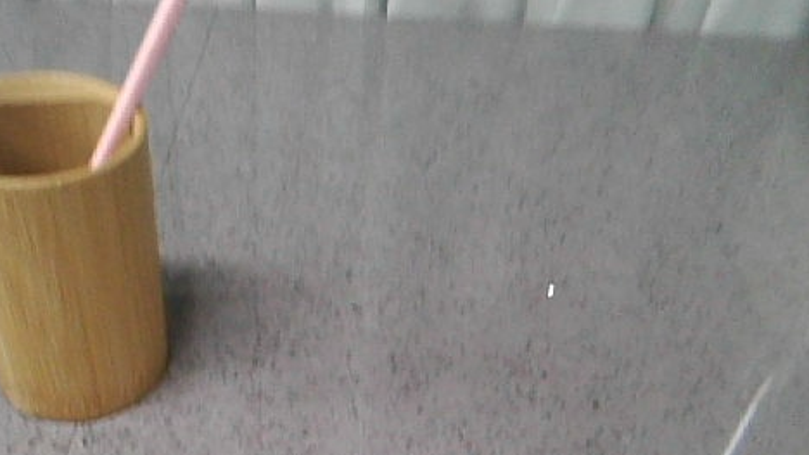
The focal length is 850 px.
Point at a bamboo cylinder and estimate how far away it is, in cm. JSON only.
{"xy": [54, 236], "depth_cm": 30.7}
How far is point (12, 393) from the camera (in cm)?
37.7
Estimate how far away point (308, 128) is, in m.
0.568
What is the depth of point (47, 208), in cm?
29.9
